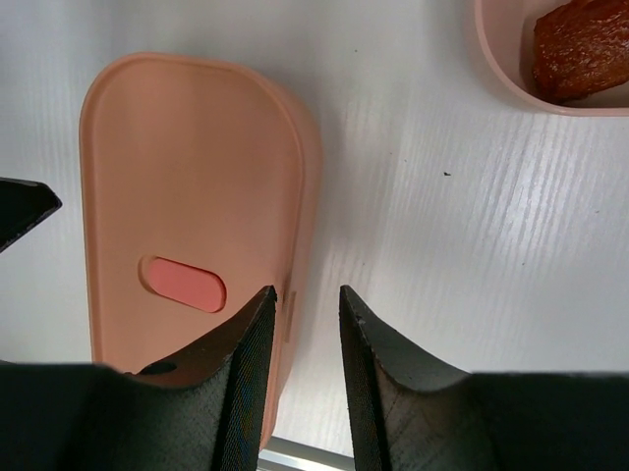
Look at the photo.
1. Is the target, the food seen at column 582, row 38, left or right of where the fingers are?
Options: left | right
right
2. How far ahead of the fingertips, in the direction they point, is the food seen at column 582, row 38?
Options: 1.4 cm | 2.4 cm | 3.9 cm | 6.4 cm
6.4 cm
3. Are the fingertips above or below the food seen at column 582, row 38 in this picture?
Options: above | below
below
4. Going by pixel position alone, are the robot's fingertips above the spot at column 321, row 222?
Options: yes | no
no
